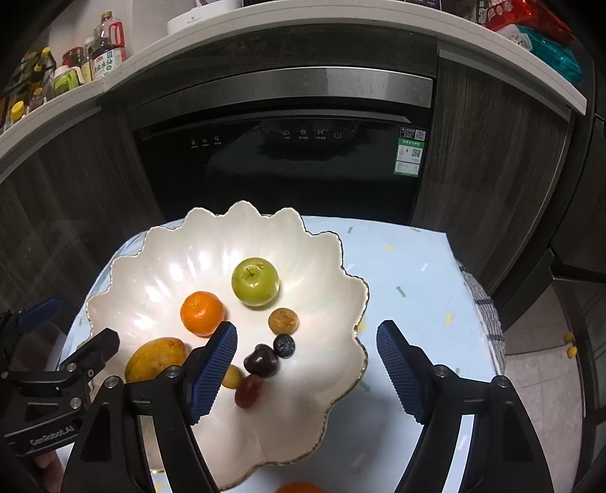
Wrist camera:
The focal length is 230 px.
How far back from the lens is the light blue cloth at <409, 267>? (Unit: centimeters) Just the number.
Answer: 26.9
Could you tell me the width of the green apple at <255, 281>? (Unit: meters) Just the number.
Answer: 0.047
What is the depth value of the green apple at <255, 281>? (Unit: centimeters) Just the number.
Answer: 21.3
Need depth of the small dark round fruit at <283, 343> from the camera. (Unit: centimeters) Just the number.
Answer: 19.5
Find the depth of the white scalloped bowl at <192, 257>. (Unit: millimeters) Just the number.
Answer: 264
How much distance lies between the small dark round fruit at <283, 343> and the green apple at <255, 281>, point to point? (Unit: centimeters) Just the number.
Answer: 6.2
